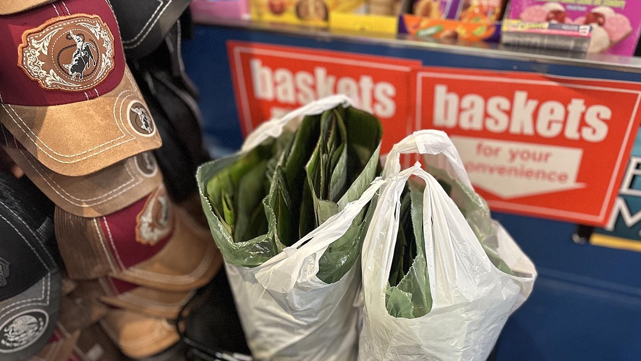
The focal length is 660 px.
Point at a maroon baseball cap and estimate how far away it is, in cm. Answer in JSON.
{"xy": [139, 245], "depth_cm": 93.6}
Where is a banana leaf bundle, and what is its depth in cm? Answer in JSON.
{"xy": [294, 188], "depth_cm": 88.3}
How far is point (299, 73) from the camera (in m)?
1.055
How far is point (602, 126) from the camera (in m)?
0.927
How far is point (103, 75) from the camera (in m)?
0.808
